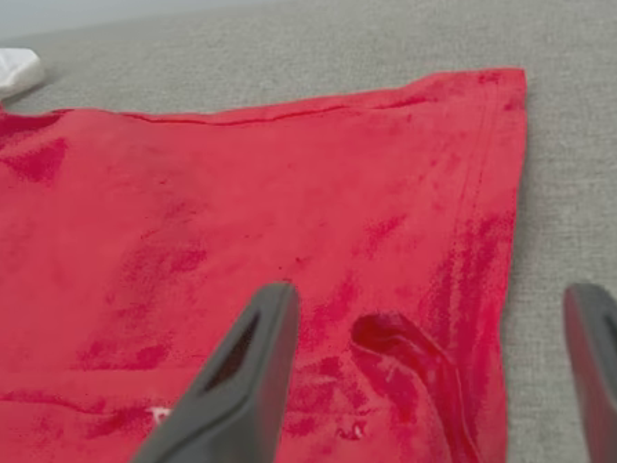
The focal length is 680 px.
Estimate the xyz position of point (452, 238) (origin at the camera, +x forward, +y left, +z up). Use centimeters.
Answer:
(20.8, -4.5, -0.2)

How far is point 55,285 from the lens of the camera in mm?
253

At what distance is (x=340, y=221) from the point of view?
237 millimetres

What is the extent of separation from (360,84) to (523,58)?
7.3 cm

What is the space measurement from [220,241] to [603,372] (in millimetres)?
180

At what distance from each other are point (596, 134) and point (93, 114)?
0.213 metres

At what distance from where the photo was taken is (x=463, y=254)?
0.200 m

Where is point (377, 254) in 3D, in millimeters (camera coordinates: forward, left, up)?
(217, -22, -7)

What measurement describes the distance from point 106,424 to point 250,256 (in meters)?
0.070

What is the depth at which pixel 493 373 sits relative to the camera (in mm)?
174

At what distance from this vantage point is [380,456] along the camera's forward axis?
168 millimetres

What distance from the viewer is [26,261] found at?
0.877 ft

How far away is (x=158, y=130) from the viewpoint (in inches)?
12.18

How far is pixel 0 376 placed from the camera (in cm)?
22.6

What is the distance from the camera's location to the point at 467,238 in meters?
0.204

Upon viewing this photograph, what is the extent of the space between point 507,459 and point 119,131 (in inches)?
8.47

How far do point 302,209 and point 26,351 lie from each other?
3.95 inches

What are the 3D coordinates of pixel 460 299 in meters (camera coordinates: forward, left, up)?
(0.190, -0.043, -0.019)
